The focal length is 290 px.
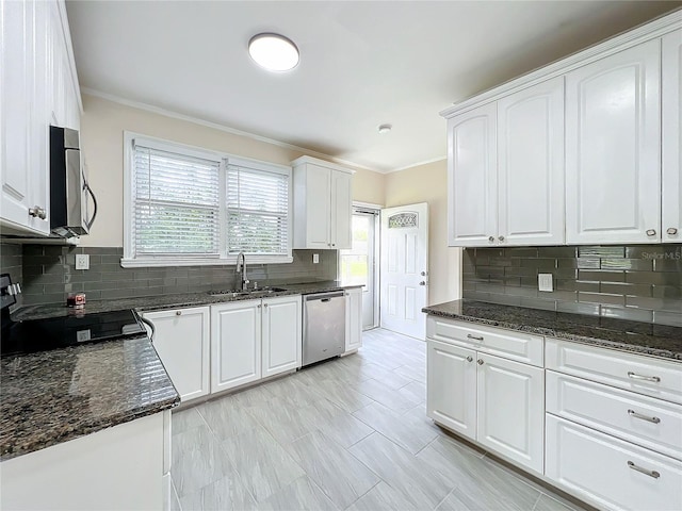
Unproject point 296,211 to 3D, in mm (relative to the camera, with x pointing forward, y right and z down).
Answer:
(3721, -566, -566)

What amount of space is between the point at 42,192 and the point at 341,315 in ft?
9.53

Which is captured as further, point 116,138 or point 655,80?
point 116,138

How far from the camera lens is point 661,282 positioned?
5.63ft

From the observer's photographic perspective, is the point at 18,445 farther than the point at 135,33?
No

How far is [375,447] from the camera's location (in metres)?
2.02

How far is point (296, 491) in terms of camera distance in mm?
1655

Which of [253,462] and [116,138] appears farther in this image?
[116,138]

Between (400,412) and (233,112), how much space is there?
3.18 meters

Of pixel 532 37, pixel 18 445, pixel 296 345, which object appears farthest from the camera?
pixel 296 345

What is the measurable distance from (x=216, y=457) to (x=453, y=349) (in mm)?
1742

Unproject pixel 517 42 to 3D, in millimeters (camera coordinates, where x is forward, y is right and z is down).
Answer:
(1879, 1139, -1380)

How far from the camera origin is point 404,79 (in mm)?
2311

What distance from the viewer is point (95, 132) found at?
253 centimetres

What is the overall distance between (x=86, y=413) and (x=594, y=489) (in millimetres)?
2193

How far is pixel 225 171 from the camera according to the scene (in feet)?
10.6

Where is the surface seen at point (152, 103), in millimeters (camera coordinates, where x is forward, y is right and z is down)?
(2721, -1759, -1420)

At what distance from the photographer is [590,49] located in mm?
1671

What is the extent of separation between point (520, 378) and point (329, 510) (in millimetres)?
1287

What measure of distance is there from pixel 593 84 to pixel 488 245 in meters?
1.09

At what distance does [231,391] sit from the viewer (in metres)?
2.77

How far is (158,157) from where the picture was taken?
9.28 feet

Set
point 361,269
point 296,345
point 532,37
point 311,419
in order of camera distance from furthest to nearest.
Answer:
point 361,269
point 296,345
point 311,419
point 532,37
